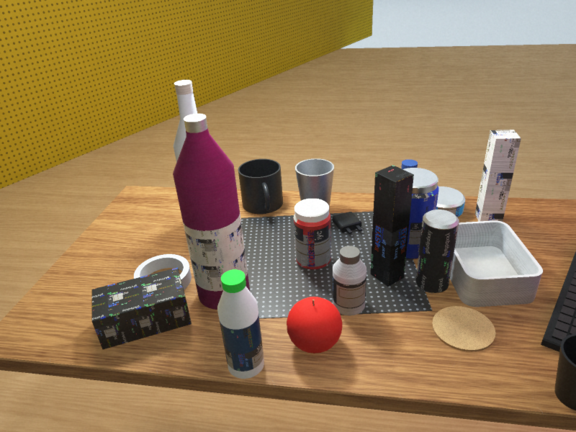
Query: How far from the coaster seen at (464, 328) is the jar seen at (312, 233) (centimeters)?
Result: About 28 cm apart.
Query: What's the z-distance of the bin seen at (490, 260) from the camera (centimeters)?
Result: Roughly 83 cm from the viewpoint.
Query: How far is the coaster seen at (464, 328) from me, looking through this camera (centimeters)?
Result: The depth is 70 cm.
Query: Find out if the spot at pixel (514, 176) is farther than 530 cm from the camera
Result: no
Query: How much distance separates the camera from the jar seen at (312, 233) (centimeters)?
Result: It's about 79 cm away.
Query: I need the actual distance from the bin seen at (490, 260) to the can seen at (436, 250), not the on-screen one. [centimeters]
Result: The distance is about 17 cm.
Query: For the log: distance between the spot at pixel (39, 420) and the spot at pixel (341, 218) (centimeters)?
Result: About 107 cm apart.
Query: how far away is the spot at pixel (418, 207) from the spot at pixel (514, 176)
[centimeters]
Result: approx 186 cm
